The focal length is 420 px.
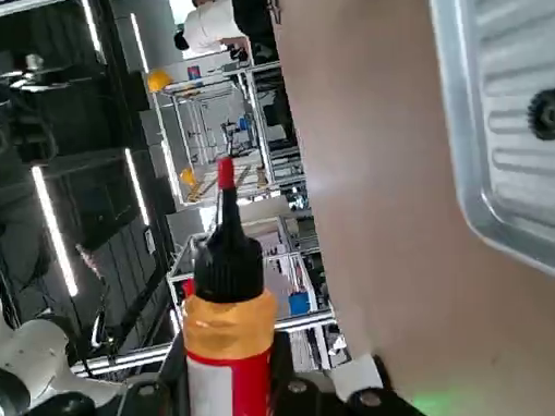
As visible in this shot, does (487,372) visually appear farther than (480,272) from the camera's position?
Yes

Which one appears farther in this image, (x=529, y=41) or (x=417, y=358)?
(x=417, y=358)

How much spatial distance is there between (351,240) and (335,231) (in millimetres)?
167

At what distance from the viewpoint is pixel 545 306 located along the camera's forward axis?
9.28 inches

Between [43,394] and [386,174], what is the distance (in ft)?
2.004

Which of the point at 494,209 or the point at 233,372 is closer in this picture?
the point at 233,372

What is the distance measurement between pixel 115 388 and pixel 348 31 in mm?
679

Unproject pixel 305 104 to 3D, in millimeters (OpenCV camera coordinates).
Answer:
(61, -228, 921)

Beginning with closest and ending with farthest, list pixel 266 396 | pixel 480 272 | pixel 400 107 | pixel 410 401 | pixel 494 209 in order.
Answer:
pixel 266 396
pixel 494 209
pixel 480 272
pixel 400 107
pixel 410 401

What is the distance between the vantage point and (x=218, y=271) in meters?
0.123

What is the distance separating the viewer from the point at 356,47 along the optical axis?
47.1cm

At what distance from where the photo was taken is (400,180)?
42.7cm

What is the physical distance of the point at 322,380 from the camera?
0.120 meters

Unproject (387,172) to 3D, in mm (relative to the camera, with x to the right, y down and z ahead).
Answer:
(119, -39, 462)

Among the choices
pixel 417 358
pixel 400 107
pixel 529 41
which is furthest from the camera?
pixel 417 358

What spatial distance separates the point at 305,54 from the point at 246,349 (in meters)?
0.744

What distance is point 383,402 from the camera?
0.101 m

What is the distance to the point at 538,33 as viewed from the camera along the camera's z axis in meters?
0.187

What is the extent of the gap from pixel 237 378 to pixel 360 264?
0.625 metres

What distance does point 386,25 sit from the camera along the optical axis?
370 millimetres

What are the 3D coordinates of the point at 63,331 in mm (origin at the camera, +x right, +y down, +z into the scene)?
(-363, 210, 702)

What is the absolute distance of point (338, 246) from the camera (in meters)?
0.918

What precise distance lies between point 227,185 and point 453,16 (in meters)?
0.197
